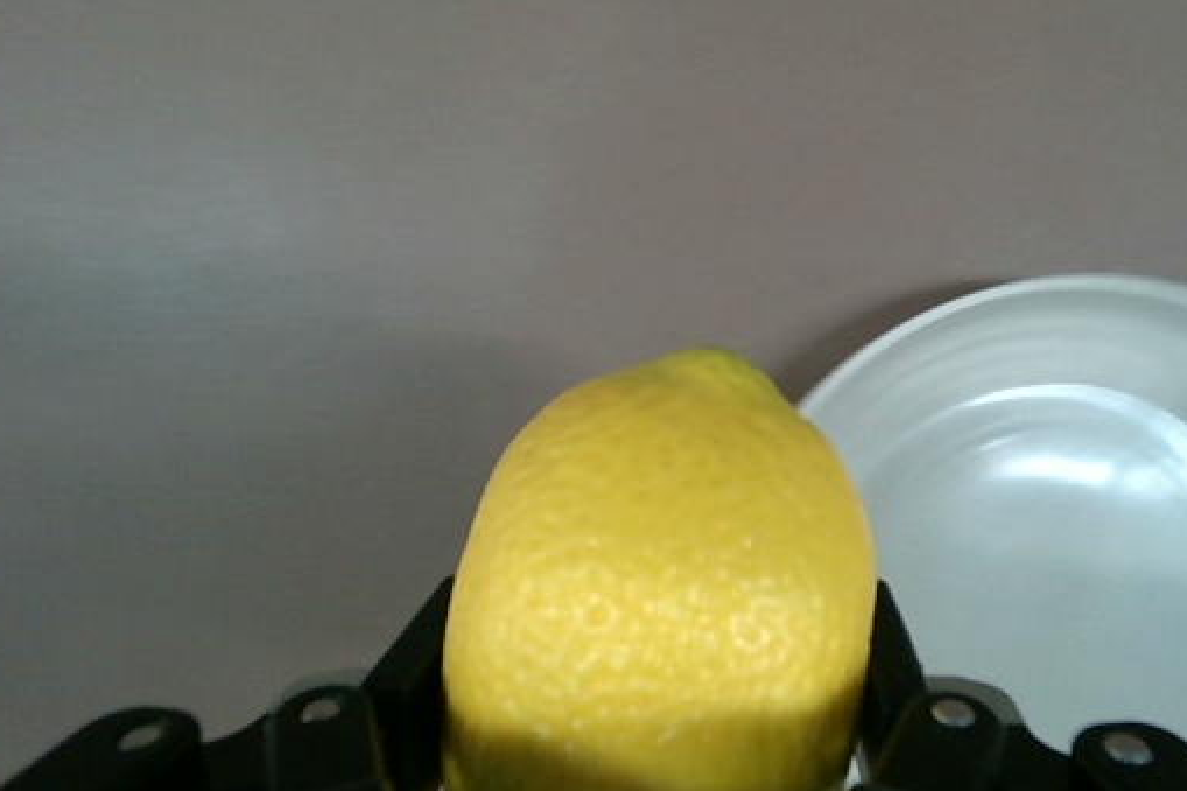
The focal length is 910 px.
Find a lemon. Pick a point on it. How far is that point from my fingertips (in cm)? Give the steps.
Where the fingertips would meet: pixel (664, 646), depth ≈ 16.4 cm
Lemon: pixel (663, 603), depth ≈ 10.7 cm
Ahead = object depth - fingertip depth = 10.7 - 16.4 = -5.7 cm
Right of the fingertips ≈ 0.3 cm
Down from the fingertips ≈ -2.7 cm
Straight-line distance = √(ahead² + right² + down²) = √((-5.7)² + 0.3² + (-2.7)²) = 6.3 cm
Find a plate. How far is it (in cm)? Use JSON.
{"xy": [1146, 514], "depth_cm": 24.9}
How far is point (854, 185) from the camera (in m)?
0.26
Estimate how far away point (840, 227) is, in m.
0.26
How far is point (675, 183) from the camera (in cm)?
25.6
